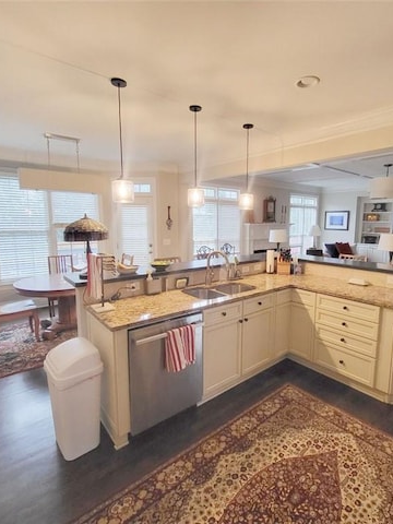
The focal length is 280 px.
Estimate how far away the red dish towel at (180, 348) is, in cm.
213.7
